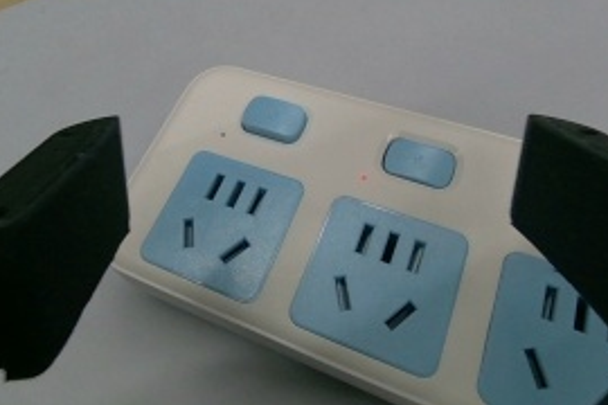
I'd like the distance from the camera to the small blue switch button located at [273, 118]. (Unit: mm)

139 millimetres.

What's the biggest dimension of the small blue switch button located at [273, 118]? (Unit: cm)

1.8 centimetres.

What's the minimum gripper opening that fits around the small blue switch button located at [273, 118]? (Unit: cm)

1.2 centimetres.

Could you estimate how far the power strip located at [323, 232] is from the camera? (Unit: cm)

12.2 centimetres.

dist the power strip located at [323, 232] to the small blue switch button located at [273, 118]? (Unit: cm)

3.6 centimetres.

